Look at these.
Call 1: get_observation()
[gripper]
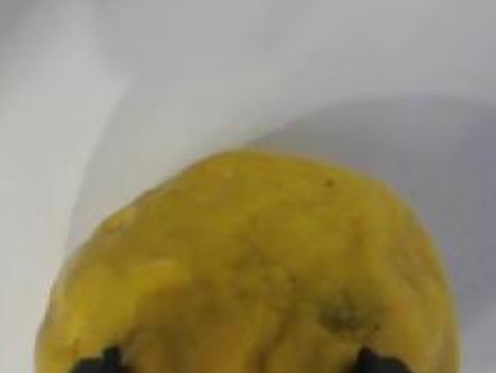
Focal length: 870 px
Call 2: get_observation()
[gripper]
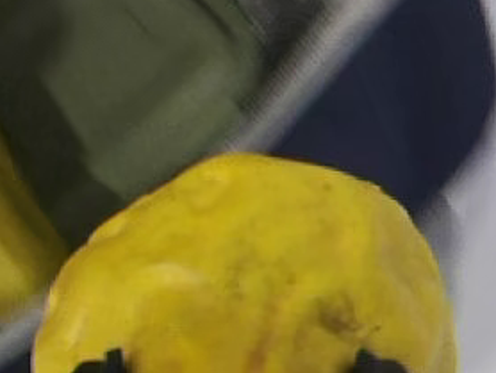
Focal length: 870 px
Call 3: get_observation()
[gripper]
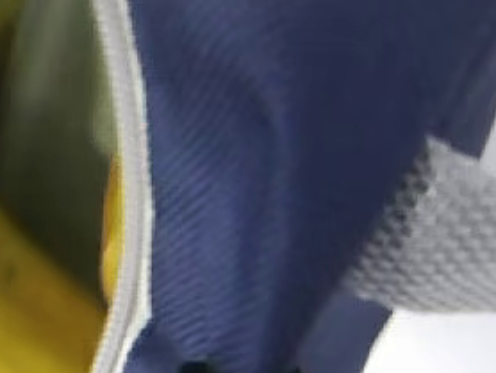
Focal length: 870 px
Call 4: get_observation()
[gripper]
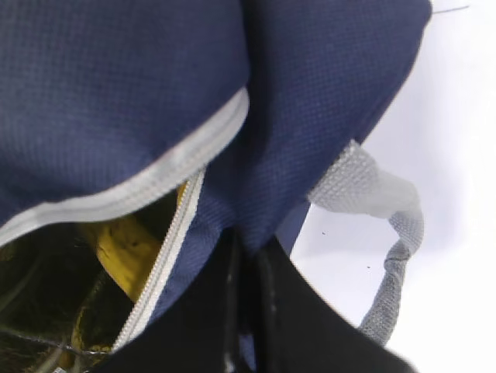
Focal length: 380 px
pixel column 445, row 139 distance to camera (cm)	32.8
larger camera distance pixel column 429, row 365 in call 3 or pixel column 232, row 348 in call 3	pixel column 429, row 365 in call 3
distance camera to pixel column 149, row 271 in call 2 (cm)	12.7
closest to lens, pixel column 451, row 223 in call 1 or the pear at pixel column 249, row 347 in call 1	pear at pixel column 249, row 347 in call 1
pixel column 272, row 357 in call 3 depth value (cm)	10.9
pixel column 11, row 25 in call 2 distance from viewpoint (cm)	33.6
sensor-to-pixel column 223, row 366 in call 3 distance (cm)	11.0
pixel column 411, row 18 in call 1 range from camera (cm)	18.0
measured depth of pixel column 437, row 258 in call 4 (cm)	32.8
